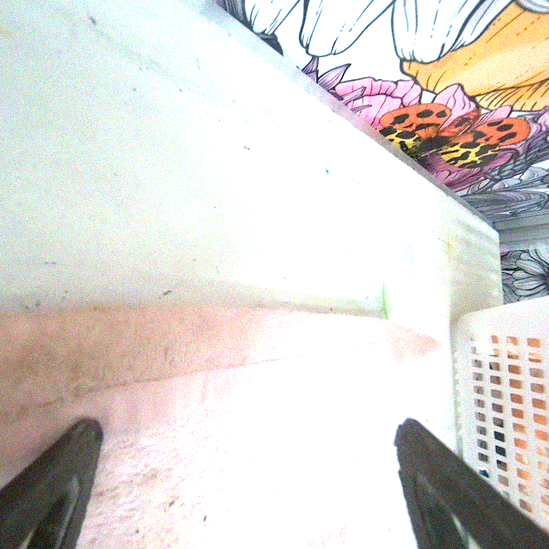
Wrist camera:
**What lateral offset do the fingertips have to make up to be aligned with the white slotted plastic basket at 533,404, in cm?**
21.9 cm to the right

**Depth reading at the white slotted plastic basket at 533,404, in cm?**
23.5 cm

